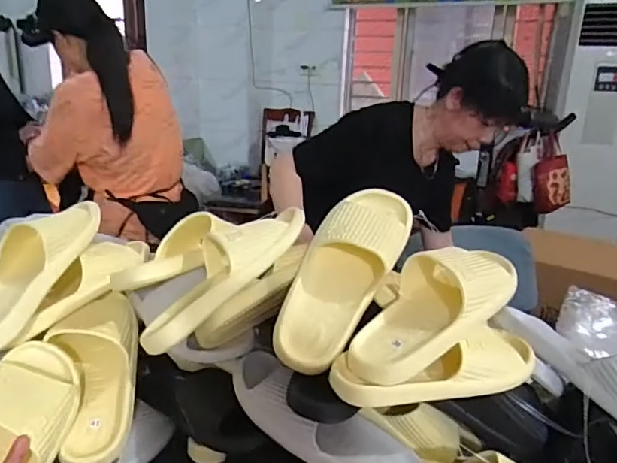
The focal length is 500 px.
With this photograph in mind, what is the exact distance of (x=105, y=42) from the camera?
136.6cm

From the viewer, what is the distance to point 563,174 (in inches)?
100.16

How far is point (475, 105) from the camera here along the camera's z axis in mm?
1101

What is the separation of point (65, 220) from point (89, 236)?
41 mm

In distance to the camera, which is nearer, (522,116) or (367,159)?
(522,116)

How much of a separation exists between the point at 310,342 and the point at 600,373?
332mm

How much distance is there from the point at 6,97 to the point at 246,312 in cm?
171.3

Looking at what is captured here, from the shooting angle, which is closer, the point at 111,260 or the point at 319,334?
the point at 319,334

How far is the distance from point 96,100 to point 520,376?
124.1 cm

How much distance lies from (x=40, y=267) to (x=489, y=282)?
1.787 feet

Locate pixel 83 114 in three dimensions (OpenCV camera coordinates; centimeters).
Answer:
(-61.2, -31.7, 134.7)

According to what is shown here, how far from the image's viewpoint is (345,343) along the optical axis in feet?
1.846

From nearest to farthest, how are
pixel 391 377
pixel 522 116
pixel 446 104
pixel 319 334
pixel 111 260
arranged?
pixel 391 377, pixel 319 334, pixel 111 260, pixel 522 116, pixel 446 104

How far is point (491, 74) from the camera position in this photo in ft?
3.536

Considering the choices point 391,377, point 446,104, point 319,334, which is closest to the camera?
point 391,377

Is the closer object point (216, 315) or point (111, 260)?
point (216, 315)

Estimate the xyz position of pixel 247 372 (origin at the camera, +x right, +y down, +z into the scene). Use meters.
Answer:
(-0.078, 0.180, 0.631)

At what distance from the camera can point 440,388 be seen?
514mm

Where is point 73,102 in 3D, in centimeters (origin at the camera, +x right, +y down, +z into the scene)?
(-62.8, -34.4, 132.4)

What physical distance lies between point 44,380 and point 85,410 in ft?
0.214

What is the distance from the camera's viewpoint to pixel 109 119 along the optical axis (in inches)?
53.63

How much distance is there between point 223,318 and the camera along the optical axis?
0.600 metres

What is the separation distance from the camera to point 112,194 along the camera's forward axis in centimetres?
146.7
